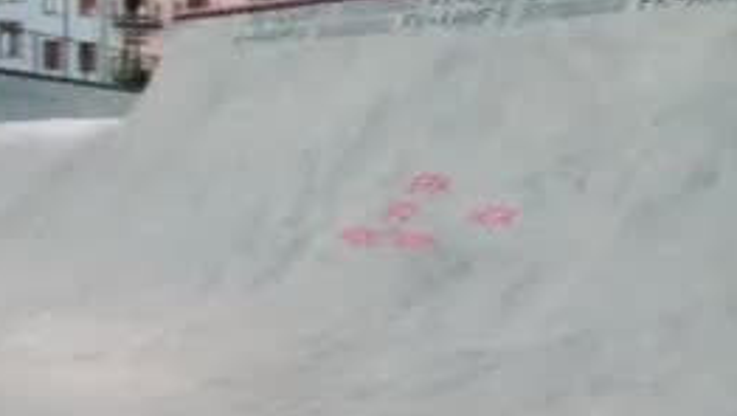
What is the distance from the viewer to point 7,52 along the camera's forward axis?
56669mm

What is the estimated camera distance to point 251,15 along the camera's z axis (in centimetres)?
1216

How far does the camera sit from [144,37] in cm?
6196

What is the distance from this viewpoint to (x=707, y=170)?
22.2ft

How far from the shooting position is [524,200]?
7670 millimetres

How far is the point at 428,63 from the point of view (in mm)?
9469

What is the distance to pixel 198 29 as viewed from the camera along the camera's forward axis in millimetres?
12974
